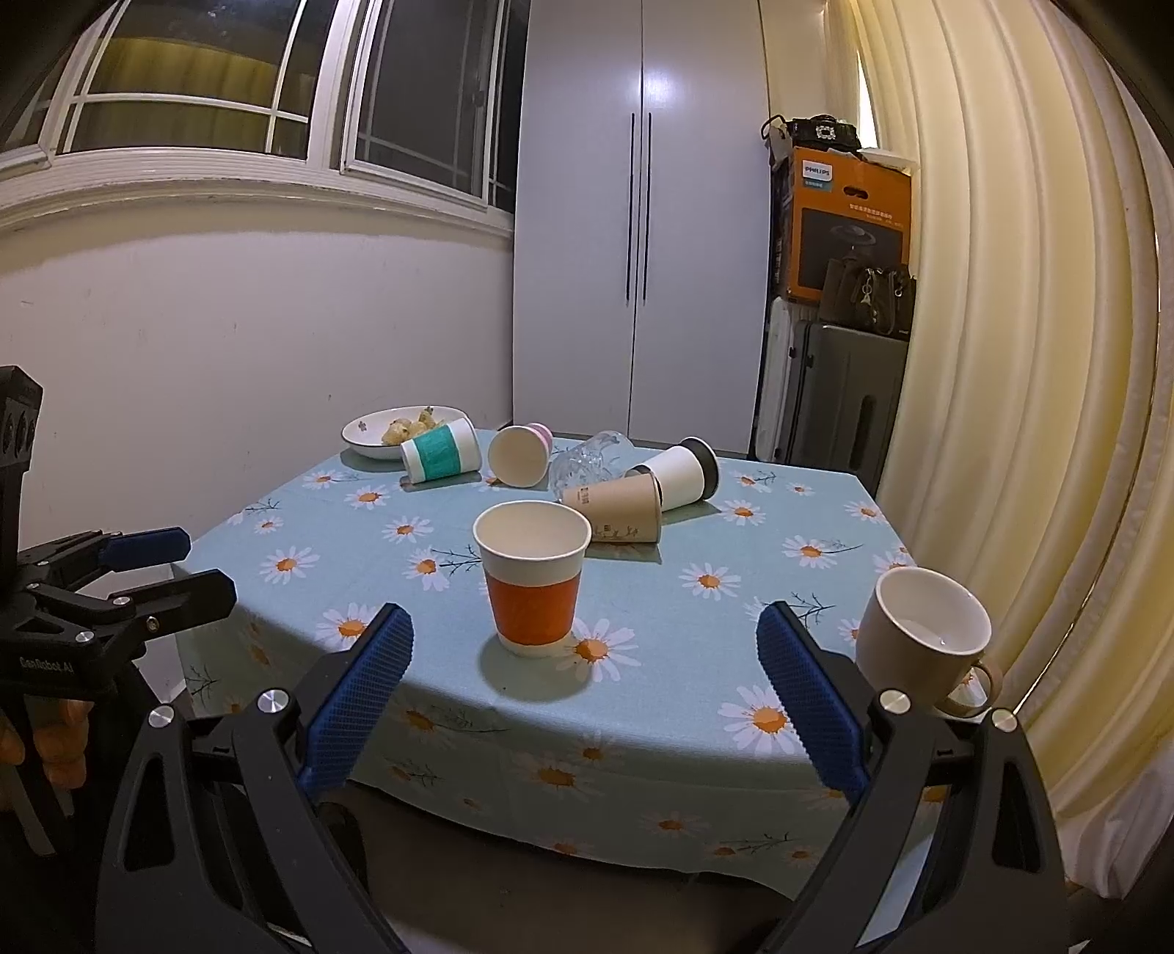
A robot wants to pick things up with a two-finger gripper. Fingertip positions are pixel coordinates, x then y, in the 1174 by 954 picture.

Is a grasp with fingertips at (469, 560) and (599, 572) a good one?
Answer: Yes

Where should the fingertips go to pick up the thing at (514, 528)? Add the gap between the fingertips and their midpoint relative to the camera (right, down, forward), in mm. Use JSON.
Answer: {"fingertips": [[465, 567], [599, 564]], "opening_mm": 90, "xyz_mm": [-33, 52, 298]}

